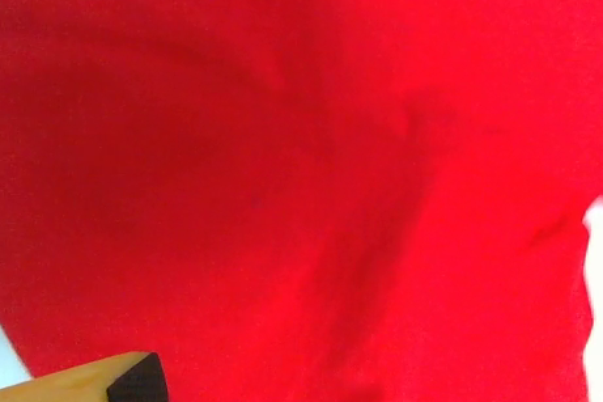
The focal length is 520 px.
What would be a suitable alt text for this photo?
A close-up of creased red fabric on a pale surface, with a gripper finger poking in at the lower left.
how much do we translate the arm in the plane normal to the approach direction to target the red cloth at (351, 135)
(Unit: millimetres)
Move the gripper 10 millimetres left and 18 millimetres up.
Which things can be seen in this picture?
Red cloth, black-tipped yellowish gripper finger, pale background
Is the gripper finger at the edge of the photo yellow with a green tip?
No, the tip of the yellowish finger is black.
